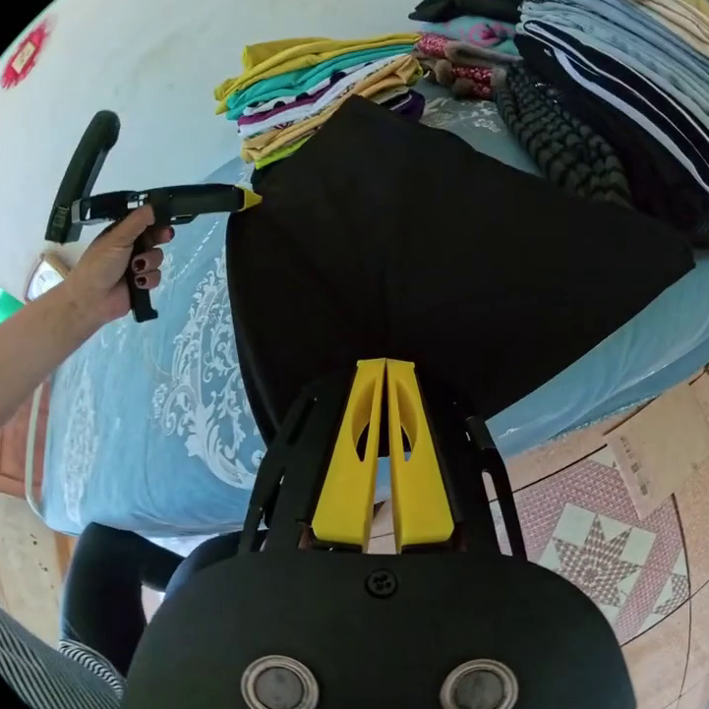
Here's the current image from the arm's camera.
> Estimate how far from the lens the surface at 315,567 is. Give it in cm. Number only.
4
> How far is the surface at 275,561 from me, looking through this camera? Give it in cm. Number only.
5
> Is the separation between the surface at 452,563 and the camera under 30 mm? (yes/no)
no
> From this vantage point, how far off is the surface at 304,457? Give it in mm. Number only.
76
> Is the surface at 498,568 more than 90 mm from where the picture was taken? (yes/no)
no
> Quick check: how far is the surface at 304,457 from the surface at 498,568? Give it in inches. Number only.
2
